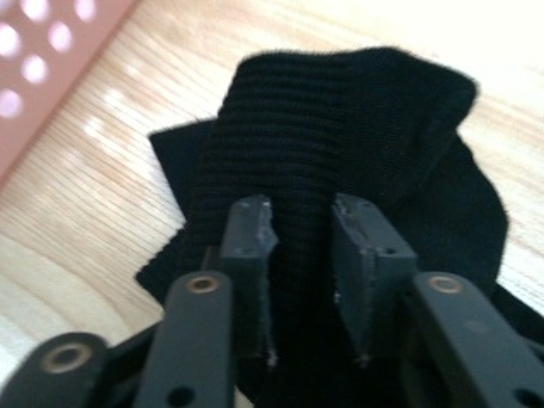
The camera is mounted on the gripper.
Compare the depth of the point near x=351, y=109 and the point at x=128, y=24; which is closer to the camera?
The point near x=351, y=109.
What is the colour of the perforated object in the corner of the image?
The perforated object is pink.
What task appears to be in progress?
Picking up a piece of fabric.
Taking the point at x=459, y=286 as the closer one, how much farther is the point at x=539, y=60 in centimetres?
8.5 cm.
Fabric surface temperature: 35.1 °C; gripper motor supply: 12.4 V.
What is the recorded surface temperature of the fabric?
The recorded surface temperature of the fabric is 35.1 °C.
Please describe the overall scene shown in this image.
A dark gripper with two jaws is positioned over a folded piece of black fabric with a ribbed section. The fabric lies on a light surface with a wood-grain pattern. Part of a pink object with round holes is visible in the upper left corner.
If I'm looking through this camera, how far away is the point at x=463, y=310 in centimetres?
6.2 cm.
